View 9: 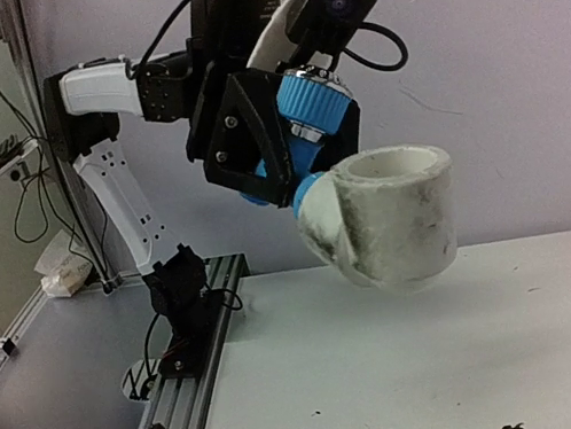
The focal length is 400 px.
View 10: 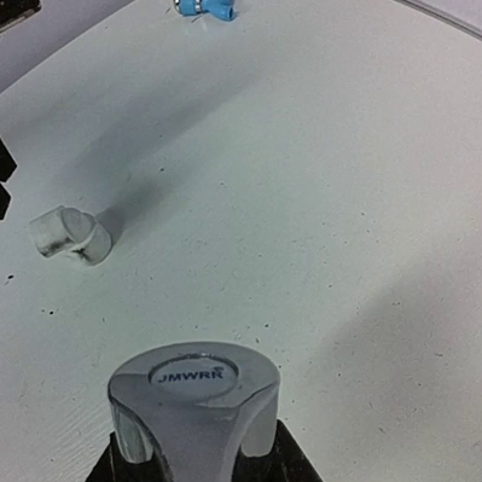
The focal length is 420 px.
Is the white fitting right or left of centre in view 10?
left
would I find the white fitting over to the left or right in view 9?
right
